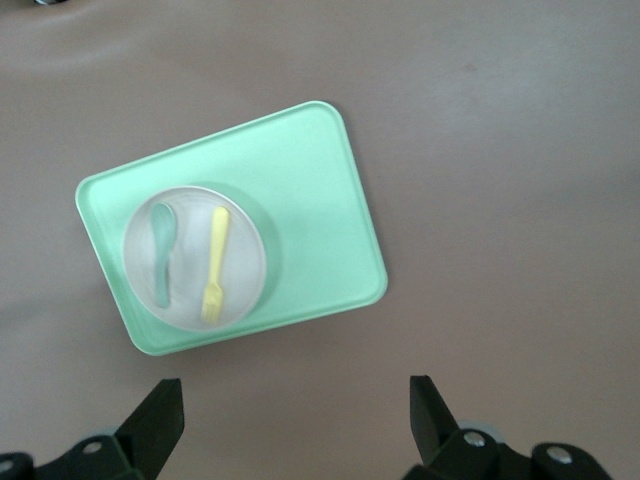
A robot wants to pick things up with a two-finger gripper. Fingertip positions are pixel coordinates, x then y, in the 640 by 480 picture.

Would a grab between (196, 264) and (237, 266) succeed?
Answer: Yes

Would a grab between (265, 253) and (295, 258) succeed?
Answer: No

